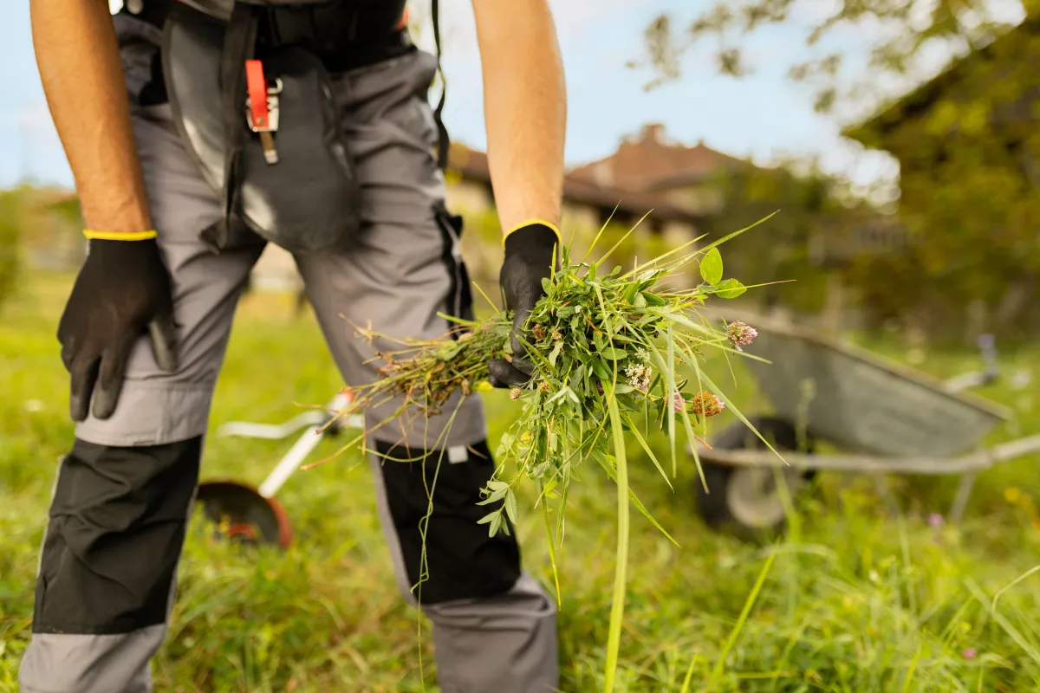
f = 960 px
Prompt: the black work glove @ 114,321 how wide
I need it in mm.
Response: 124mm

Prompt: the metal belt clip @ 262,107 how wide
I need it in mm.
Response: 35mm

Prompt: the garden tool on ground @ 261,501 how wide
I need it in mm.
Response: 217mm

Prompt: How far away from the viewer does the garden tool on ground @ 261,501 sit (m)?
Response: 1.750m

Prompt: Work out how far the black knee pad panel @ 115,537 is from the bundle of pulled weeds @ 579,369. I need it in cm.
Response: 57.2cm

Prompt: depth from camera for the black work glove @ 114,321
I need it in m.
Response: 1.040m

